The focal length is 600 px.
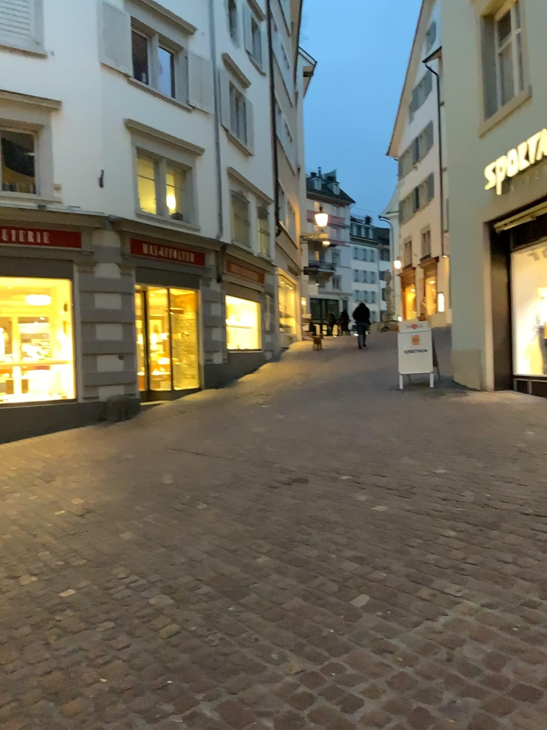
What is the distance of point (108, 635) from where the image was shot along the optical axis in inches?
108

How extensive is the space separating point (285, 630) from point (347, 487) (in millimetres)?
1986

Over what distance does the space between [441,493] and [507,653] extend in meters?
1.91

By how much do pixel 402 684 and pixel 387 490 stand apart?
2.24 meters

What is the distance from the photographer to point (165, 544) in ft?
12.6

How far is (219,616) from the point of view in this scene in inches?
109

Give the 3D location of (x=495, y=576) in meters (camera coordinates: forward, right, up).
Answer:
(2.78, 1.03, -1.01)

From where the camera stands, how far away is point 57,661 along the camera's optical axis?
2.58m

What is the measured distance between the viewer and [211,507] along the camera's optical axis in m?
4.49

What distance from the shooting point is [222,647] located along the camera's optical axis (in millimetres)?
2486

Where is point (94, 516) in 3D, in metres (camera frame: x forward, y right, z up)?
(4.71, -1.39, -1.24)

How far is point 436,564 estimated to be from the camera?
2982mm

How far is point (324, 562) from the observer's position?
3207 millimetres

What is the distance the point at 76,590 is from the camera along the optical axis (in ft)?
10.8

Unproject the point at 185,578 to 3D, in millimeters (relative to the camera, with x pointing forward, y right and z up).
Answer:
(3240, -467, -1187)
